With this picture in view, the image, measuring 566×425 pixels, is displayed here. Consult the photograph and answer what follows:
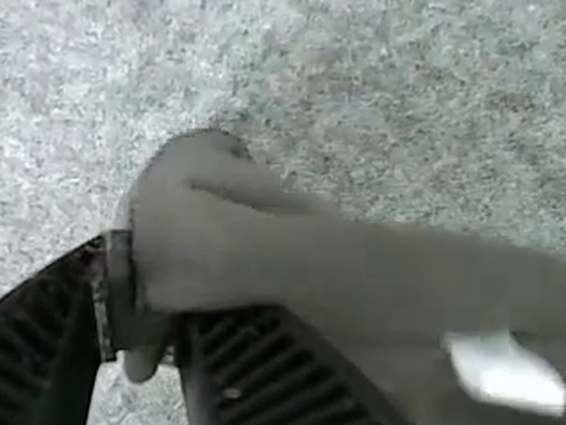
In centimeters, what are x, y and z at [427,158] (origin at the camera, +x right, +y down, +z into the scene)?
(3.3, -1.3, 19.3)

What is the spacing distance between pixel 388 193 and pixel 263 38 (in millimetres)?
47

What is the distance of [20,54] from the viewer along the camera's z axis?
173 millimetres

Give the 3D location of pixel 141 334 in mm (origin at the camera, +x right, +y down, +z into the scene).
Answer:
(-21, 19, 124)

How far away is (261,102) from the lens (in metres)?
0.184

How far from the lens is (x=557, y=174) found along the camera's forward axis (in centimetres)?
19.8

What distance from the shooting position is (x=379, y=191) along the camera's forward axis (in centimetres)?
19.5

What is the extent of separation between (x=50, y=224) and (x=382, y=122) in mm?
81

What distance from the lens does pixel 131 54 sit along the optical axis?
0.176 m

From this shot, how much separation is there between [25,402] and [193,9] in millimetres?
106

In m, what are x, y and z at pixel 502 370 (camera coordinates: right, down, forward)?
(0.047, 0.034, 0.191)

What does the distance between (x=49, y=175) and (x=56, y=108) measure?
1.7 centimetres

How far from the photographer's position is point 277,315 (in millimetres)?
115

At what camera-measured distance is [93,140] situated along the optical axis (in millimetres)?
183

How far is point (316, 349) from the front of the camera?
0.107 m

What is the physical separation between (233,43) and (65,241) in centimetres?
6.2

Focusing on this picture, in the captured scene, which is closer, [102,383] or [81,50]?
[81,50]

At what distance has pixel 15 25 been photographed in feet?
0.561

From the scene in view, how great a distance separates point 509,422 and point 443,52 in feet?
0.270
